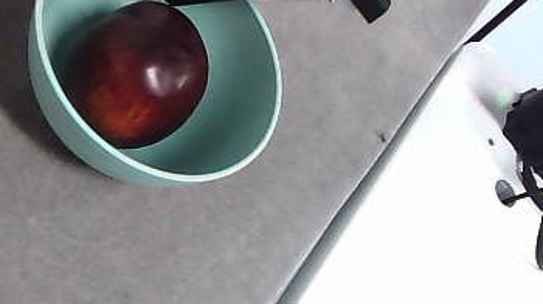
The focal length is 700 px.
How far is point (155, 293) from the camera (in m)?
0.328
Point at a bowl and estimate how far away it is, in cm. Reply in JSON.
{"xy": [230, 121], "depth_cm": 34.1}
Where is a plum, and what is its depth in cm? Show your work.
Position in the image: (138, 73)
Edge pixels: (96, 29), (186, 119)
Size in pixels = √((186 - 96)² + (119 - 29)²) = 127 px
Real size ≈ 5.5 cm
Distance from the camera = focal length · real size / size in pixels = 700 · 5.5 / 127 = 30.3 cm
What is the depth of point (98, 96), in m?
0.302
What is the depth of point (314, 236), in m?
0.387
